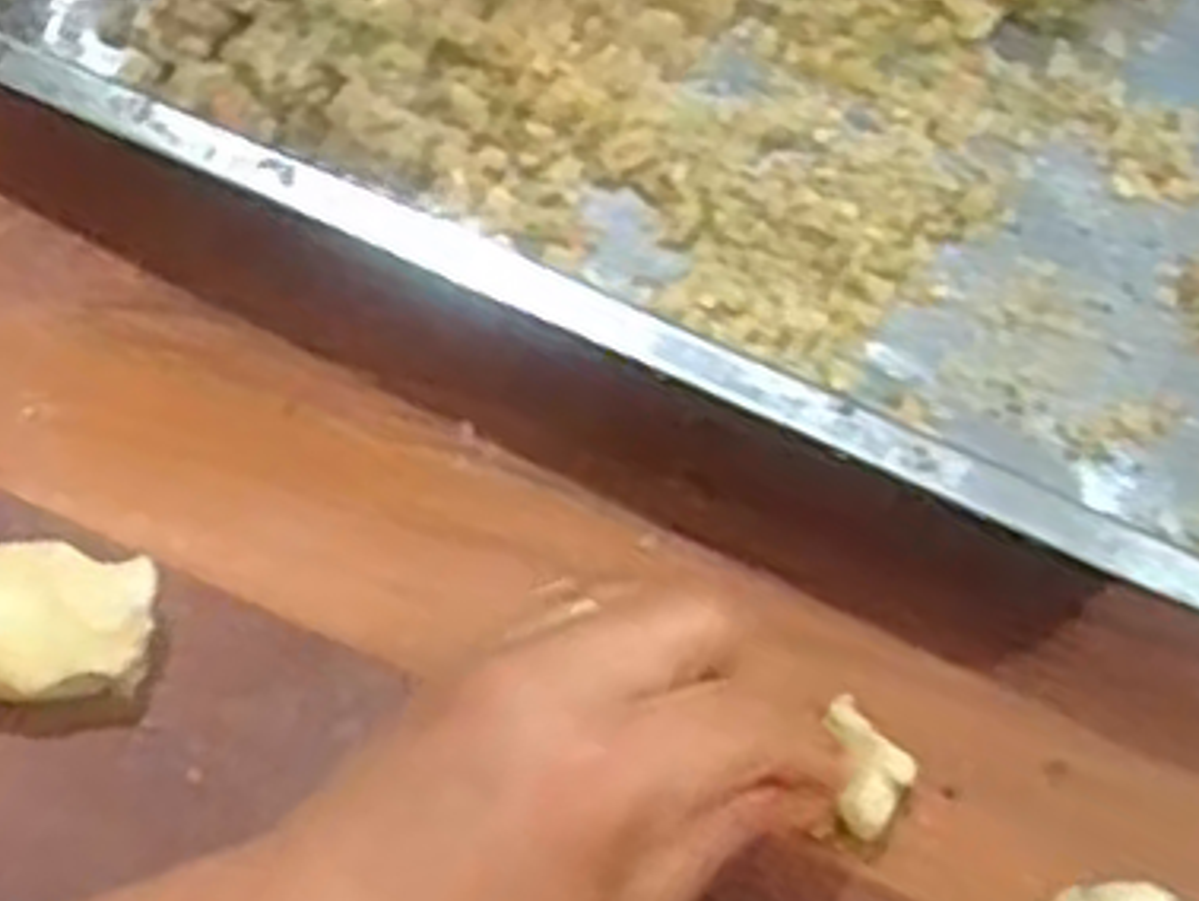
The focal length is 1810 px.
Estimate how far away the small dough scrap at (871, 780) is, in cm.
43.0
